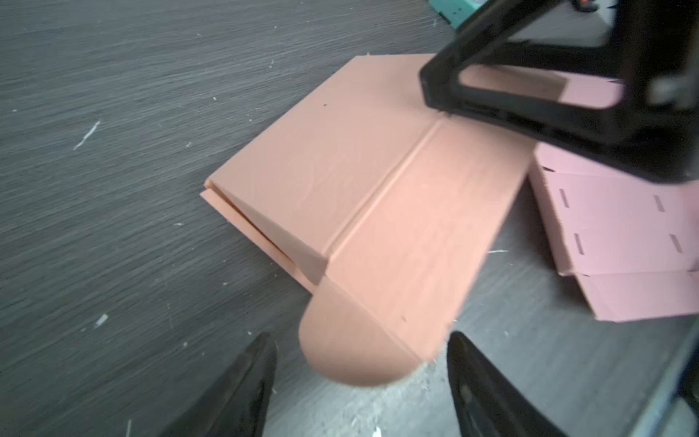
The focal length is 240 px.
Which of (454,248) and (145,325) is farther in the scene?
(145,325)

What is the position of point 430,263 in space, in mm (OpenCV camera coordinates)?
(24, 17, 81)

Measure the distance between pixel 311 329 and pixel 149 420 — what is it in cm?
13.1

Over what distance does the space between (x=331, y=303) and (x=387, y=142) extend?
69mm

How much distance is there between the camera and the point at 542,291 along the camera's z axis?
216mm

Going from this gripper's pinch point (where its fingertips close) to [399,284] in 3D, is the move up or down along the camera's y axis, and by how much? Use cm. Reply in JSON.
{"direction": "up", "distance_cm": 2.8}

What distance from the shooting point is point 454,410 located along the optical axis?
0.170 m

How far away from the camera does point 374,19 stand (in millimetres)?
268

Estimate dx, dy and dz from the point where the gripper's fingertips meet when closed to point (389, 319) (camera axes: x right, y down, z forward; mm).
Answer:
(10, -20, -20)

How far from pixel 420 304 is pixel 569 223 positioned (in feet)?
0.850

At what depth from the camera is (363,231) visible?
87 mm

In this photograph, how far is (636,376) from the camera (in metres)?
0.212

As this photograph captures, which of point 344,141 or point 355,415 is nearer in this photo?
point 344,141

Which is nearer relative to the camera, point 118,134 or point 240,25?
point 118,134

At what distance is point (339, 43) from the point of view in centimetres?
24.5

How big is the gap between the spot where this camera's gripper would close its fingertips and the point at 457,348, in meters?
0.037

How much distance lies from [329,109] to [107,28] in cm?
20.1

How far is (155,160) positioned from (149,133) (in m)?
0.021

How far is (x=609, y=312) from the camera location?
212 mm

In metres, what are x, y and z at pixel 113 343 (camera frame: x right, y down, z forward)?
(-0.140, 0.072, 0.139)

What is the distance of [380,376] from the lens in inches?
2.88

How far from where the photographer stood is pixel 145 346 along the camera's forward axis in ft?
0.465

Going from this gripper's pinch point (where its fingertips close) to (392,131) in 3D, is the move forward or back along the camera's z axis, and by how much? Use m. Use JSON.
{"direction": "forward", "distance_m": 0.022}

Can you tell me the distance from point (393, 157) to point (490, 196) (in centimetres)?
4.0

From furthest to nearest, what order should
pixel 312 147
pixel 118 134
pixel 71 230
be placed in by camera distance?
1. pixel 118 134
2. pixel 71 230
3. pixel 312 147

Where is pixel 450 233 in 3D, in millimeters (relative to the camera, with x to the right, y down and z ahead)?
(32, 8, 85)

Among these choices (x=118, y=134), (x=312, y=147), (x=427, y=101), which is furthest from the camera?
(x=118, y=134)
